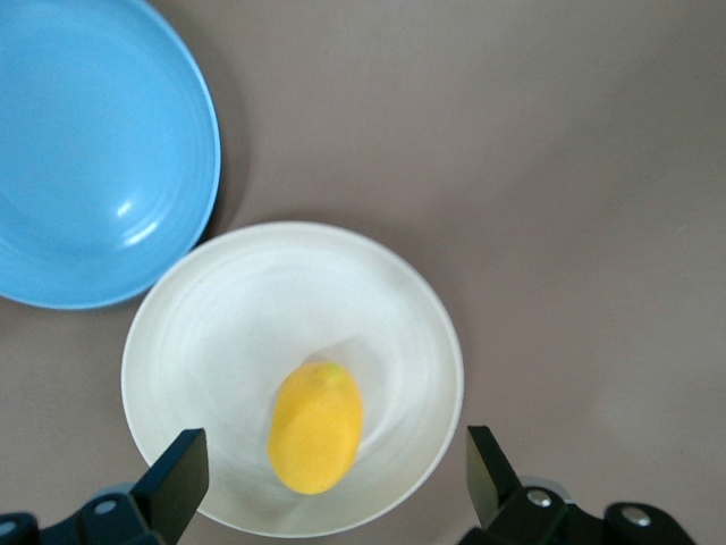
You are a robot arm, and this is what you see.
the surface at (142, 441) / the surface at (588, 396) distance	31.6 cm
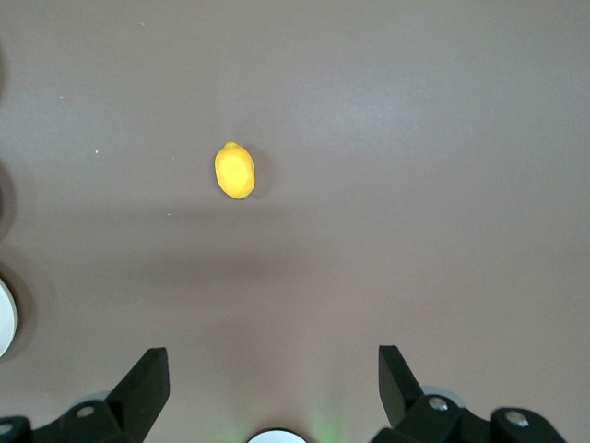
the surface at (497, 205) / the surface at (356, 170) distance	25.1 cm
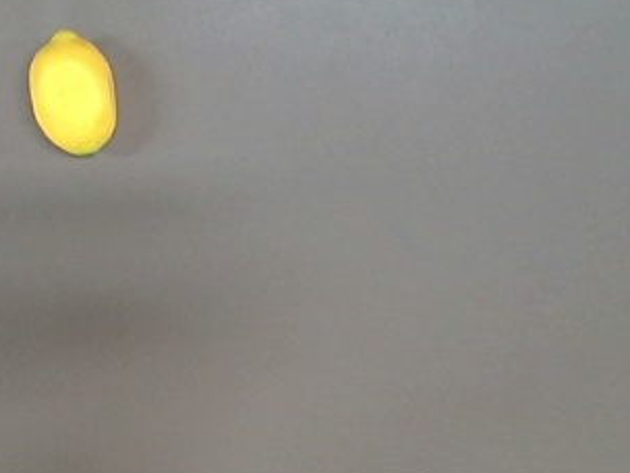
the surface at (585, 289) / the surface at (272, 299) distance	25.2 cm
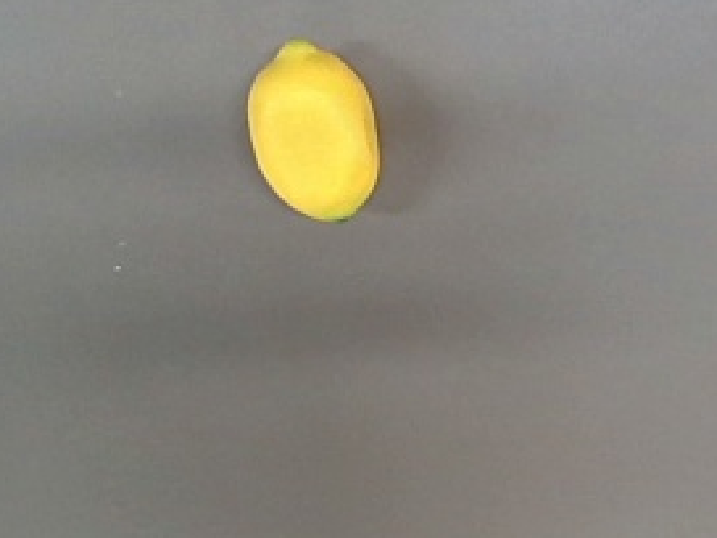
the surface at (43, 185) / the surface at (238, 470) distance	19.7 cm
